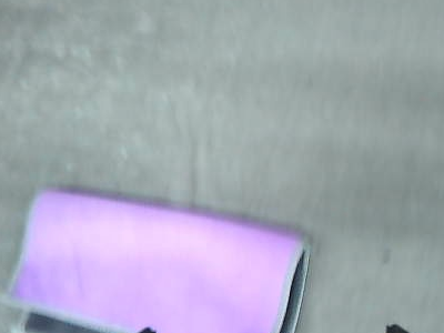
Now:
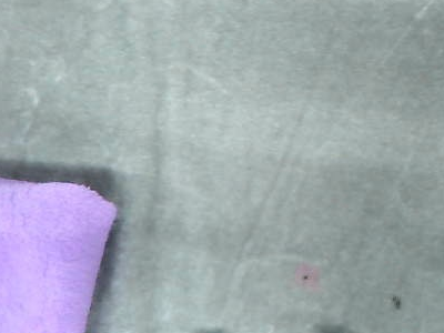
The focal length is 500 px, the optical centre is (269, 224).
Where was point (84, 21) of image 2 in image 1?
[151, 112]
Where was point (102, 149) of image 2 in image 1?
[163, 180]
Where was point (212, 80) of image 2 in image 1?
[222, 143]
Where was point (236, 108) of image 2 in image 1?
[235, 157]
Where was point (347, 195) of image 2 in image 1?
[292, 201]
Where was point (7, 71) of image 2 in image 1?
[107, 139]
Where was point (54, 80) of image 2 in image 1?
[135, 143]
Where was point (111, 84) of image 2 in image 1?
[167, 146]
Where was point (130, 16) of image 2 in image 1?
[176, 109]
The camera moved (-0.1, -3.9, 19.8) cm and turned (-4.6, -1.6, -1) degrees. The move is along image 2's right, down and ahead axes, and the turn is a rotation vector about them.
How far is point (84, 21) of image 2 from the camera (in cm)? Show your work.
Match in image 1: (151, 112)
Lens distortion: small
Without the rotation = (151, 112) rotated by (4.6, 1.6, 1) degrees = (166, 68)
Shift in x = 166 − 84 = 82 px
Pixels from centre = 166 − 269 = -103 px
Depth = (focal length × move right − pixels from centre × move ahead) ÷ shift = (500 × (-0.1) − (-103) × 19.8) ÷ 82 = (-50 − (-2039.4)) ÷ 82 = 1989.4 ÷ 82 = 24.3 cm
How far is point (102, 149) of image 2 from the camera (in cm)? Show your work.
Match in image 1: (163, 180)
Lens distortion: small
Without the rotation = (163, 180) rotated by (4.6, 1.6, 1) degrees = (178, 138)
Shift in x = 178 − 102 = 76 px
Pixels from centre = 178 − 269 = -91 px
Depth = (focal length × move right − pixels from centre × move ahead) ÷ shift = (500 × (-0.1) − (-91) × 19.8) ÷ 76 = (-50 − (-1801.8)) ÷ 76 = 1751.8 ÷ 76 = 23.1 cm
